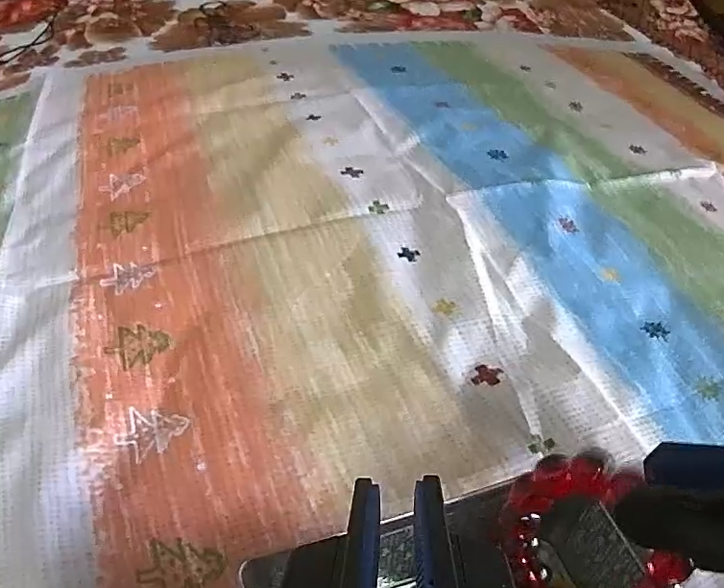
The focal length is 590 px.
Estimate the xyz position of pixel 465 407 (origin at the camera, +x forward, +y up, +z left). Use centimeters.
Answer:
(31.7, -6.2, -5.7)

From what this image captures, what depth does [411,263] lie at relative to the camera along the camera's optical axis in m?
0.405

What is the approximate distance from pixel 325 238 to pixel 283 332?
9.5cm

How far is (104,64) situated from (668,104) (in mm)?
772

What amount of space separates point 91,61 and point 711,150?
0.803 metres

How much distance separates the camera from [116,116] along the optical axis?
0.567 meters

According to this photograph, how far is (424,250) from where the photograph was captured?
0.417 metres

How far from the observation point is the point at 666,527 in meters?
0.117

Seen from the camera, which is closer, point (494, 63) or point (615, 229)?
point (615, 229)

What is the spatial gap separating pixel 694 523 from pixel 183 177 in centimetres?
45.9

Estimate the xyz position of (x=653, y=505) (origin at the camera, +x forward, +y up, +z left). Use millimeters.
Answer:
(122, -50, -70)

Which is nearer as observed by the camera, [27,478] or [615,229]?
[27,478]

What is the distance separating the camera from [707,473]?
0.411 feet

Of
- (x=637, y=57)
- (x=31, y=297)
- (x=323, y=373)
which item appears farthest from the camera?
(x=637, y=57)

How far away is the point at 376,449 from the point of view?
294mm

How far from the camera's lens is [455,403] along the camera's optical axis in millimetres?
319

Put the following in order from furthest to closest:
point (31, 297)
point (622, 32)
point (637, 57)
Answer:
point (622, 32) → point (637, 57) → point (31, 297)

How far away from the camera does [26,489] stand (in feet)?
0.835

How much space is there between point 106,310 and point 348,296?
159 mm

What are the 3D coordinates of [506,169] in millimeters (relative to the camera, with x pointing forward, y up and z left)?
(512, 113, -128)

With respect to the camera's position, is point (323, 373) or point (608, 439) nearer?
point (608, 439)

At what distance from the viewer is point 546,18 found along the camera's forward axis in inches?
36.78

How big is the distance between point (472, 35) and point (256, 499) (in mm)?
794
